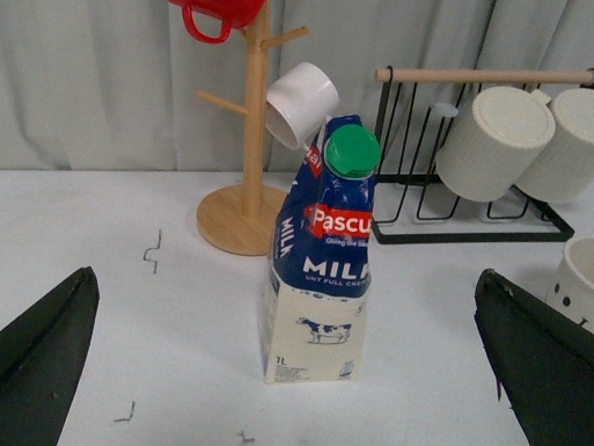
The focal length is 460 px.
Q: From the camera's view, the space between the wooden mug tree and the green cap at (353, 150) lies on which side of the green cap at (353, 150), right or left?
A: left
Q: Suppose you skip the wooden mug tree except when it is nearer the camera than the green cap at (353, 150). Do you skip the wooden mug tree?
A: yes
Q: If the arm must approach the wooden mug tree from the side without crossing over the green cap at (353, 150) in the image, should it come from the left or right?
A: left
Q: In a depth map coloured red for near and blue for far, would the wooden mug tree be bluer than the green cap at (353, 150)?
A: yes
